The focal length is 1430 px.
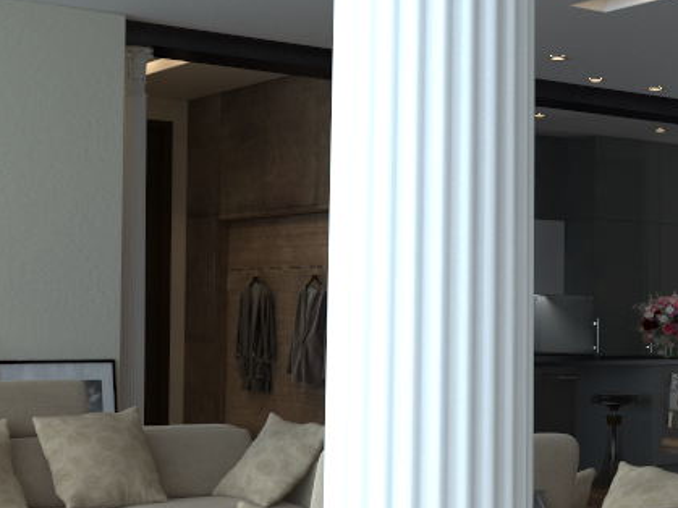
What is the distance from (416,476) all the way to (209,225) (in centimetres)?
1061

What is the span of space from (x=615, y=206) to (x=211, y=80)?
14.9ft

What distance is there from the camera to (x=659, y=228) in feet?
45.6

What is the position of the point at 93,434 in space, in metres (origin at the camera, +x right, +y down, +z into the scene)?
(-1.09, 0.81, 6.64)

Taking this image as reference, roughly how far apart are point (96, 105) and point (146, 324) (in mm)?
3665

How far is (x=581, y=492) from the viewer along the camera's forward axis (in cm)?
412

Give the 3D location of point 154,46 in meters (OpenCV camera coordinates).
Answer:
(-1.12, -1.27, 9.07)

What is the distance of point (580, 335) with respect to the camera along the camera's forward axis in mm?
13581

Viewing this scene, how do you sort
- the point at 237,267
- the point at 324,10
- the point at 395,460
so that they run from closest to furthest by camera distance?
the point at 395,460, the point at 324,10, the point at 237,267

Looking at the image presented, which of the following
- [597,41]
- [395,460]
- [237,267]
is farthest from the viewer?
[237,267]

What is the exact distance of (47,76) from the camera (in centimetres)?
839

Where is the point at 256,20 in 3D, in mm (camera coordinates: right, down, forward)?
(-478, -1383, 8675)

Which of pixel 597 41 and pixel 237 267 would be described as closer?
pixel 597 41

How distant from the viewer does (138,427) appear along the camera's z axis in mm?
6832

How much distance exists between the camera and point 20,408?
6702 mm

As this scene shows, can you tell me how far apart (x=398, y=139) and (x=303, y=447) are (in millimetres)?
5691

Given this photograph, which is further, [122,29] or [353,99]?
[122,29]

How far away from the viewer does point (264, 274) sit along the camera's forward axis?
1108cm

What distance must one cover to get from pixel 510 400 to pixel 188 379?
1088cm

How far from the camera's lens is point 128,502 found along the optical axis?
21.7 feet

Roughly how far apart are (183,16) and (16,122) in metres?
1.15

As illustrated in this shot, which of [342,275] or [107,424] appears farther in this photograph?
[107,424]

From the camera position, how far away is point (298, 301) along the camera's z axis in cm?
1042
